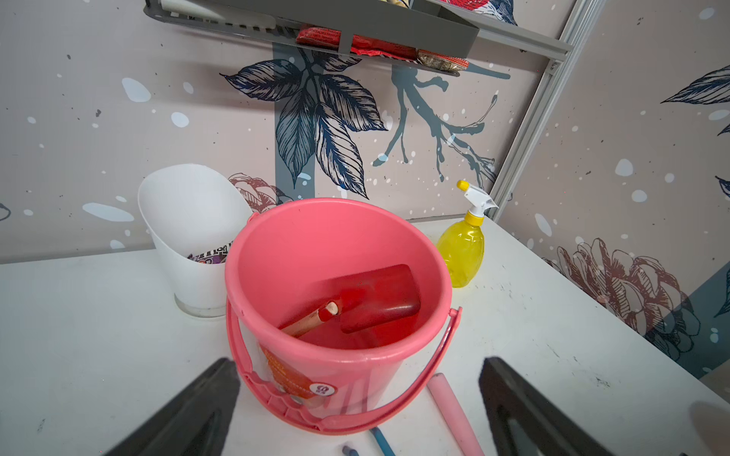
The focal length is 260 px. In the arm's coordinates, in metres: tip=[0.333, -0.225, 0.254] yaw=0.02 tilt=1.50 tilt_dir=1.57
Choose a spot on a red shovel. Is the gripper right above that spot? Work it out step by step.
Red shovel: at (375, 300)
Spot straight below the gripper: below the picture
Gap right in the picture ~ 0.037 m
Gap up in the picture ~ 0.147 m
Picture right, in the arm's axes = (cos(yaw), sin(yaw)) = (cos(0.02), sin(0.02)) = (1.000, 0.020)
Picture up, in the arm's axes = (-sin(yaw), cos(yaw)) = (-0.020, 1.000)
Move = gap right * picture right + gap up * picture up = 0.037 * (1.000, 0.020) + 0.147 * (-0.020, 1.000) = (0.034, 0.148) m
Target = tip + move = (0.333, -0.225) + (0.034, 0.148) = (0.367, -0.077) m
Length of the move = sqrt(0.034**2 + 0.148**2) = 0.152 m
Lined up (within 0.02 m)? 0.152 >= 0.02, so no
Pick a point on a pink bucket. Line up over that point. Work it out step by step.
Pink bucket: at (276, 244)
Spot straight below the gripper: below the picture
Gap right in the picture ~ -0.082 m
Gap up in the picture ~ 0.189 m
Picture right, in the arm's axes = (cos(yaw), sin(yaw)) = (cos(0.02), sin(0.02)) = (1.000, 0.020)
Picture up, in the arm's axes = (-sin(yaw), cos(yaw)) = (-0.020, 1.000)
Move = gap right * picture right + gap up * picture up = -0.082 * (1.000, 0.020) + 0.189 * (-0.020, 1.000) = (-0.086, 0.187) m
Target = tip + move = (0.333, -0.225) + (-0.086, 0.187) = (0.247, -0.038) m
Length of the move = sqrt((-0.086)**2 + 0.187**2) = 0.206 m
Already lined up (within 0.02 m)? 0.206 >= 0.02, so no
